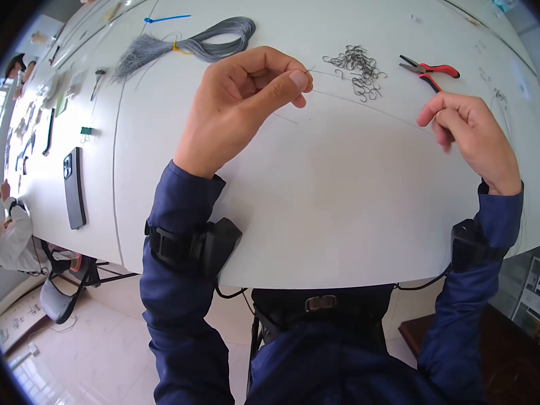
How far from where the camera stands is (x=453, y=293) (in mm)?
185

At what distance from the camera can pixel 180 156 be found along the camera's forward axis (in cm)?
15.7

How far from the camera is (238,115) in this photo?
0.133 metres

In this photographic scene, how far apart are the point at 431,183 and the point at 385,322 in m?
1.224

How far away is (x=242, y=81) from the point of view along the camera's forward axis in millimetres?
152

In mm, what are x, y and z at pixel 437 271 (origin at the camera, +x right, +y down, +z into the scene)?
(242, 98, 214)

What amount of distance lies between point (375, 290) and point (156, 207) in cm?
45.3

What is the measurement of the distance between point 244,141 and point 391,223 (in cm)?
18.8

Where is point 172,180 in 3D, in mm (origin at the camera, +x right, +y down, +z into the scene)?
(-83, -20, 162)

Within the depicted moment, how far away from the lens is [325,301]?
36.6 centimetres

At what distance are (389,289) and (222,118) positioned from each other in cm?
48.2

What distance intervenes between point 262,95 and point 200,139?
0.056 metres

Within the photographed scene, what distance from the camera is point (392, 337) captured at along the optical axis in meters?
0.938

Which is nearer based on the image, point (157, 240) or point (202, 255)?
point (157, 240)

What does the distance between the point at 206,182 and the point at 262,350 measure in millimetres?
360

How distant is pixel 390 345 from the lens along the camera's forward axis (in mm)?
880

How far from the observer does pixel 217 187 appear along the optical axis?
0.206 m

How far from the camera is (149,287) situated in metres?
0.196

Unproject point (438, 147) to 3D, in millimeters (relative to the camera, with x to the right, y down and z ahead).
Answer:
(194, -69, 176)
